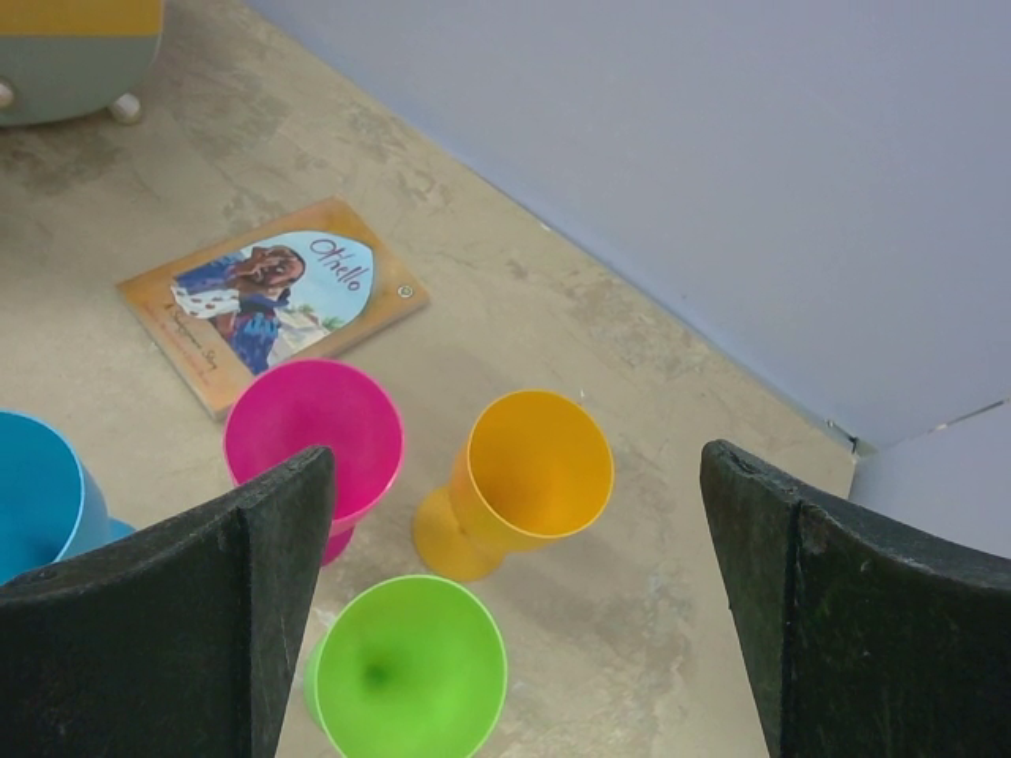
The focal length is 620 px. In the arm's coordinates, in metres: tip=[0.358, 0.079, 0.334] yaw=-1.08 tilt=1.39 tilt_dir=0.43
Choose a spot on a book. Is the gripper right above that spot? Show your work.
Book: pixel (296, 288)
Where the gripper would land: (395, 575)
Error right in the image ~ -0.076 m
Error up in the image ~ 0.248 m
Image right, in the arm's axes = (cos(yaw), sin(yaw)) = (cos(-1.08), sin(-1.08)) = (0.471, -0.882)
Image up, in the arm's axes = (-sin(yaw), cos(yaw)) = (0.882, 0.471)
Move = error right * image right + error up * image up = -0.076 * (0.471, -0.882) + 0.248 * (0.882, 0.471) = (0.183, 0.184) m
Target = tip + move = (0.358, 0.079) + (0.183, 0.184) = (0.541, 0.263) m
Length of the move = sqrt(0.183**2 + 0.184**2) = 0.260 m
Lined up (within 0.02 m)? 0.260 >= 0.02, so no
